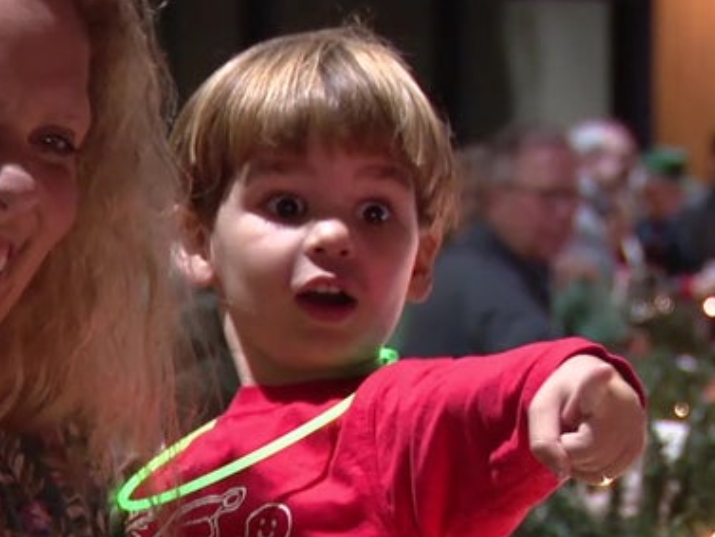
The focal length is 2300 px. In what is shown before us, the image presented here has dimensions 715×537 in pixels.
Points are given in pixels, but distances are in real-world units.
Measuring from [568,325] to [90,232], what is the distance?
13.5 feet

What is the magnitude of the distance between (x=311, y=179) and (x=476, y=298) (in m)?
3.27

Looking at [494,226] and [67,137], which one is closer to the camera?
[67,137]

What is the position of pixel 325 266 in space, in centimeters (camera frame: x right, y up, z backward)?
(-3, 0, -226)

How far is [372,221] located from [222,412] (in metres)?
0.29

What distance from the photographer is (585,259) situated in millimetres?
6893

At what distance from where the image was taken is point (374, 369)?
91.8 inches

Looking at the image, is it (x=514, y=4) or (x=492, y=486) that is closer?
(x=492, y=486)

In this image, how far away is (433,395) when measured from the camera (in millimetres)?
2102

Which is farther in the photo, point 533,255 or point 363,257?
point 533,255

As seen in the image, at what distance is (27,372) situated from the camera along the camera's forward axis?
2.05 m

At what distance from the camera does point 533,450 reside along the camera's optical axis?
75.3 inches

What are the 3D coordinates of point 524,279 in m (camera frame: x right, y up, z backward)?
(0.42, -0.03, -5.73)

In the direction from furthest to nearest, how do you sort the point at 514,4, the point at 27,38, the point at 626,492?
the point at 514,4 → the point at 626,492 → the point at 27,38

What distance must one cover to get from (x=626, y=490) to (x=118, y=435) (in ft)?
5.99

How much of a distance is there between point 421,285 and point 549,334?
3.00 metres

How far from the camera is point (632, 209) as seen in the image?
9.71 m

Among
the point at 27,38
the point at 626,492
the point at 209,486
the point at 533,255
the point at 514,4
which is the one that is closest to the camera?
the point at 27,38

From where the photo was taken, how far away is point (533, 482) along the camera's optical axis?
203 centimetres

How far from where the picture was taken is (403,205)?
2.31 meters

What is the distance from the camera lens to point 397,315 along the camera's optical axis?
2374 millimetres

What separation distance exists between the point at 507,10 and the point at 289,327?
38.1ft

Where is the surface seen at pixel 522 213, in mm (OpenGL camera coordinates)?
(423, 141, -5894)
